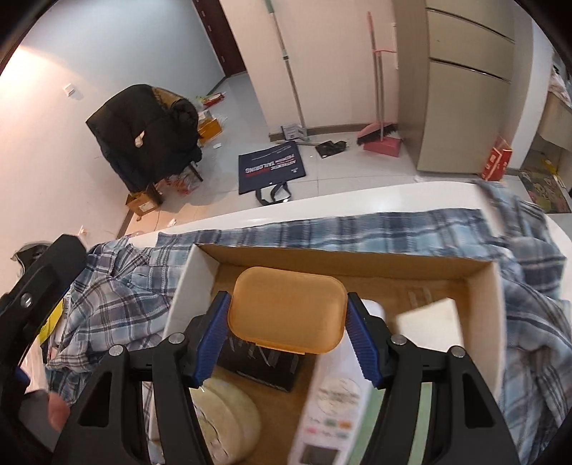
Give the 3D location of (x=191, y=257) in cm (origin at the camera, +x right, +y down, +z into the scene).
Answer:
(-7.5, 1.5, 16.5)

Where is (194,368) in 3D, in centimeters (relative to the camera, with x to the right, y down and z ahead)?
(-3.0, 4.3, 6.0)

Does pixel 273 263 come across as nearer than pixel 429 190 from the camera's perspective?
Yes

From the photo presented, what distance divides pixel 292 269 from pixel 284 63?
1.34 meters

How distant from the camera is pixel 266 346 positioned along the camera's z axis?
105 millimetres

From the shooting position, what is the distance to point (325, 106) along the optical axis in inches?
48.80

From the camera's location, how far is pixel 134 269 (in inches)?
8.62

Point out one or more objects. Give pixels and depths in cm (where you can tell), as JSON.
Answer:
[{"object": "cardboard box", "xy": [497, 286]}, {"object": "orange case", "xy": [288, 310], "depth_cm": 10.4}, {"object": "white table", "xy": [358, 200], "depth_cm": 21.4}]

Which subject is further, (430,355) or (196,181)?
(196,181)

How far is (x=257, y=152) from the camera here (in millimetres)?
1499

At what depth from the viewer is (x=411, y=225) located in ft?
0.60

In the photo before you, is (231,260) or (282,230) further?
(282,230)

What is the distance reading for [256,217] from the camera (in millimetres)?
234

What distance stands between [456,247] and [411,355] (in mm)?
145

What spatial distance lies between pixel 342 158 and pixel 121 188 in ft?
5.81

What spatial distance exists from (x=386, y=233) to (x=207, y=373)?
17.6cm

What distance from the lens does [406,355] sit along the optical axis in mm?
61

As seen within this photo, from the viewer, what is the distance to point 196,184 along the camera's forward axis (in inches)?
59.80
